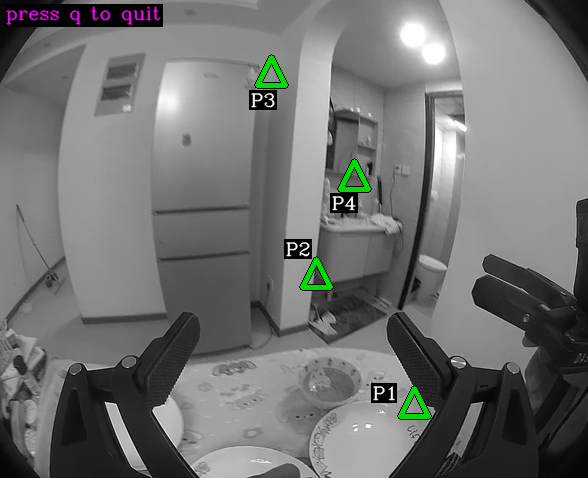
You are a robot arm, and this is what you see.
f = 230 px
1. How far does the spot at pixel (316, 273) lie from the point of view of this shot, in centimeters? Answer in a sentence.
I'd estimate 174 cm.
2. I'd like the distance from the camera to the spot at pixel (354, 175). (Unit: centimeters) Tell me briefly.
Somewhere near 195 cm.
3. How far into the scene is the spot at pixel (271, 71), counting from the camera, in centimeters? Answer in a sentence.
It's roughly 139 cm from the lens.
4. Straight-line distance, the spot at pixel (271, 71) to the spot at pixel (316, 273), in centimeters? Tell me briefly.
Around 168 cm.
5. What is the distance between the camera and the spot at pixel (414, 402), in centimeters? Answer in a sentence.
It's roughly 35 cm from the lens.
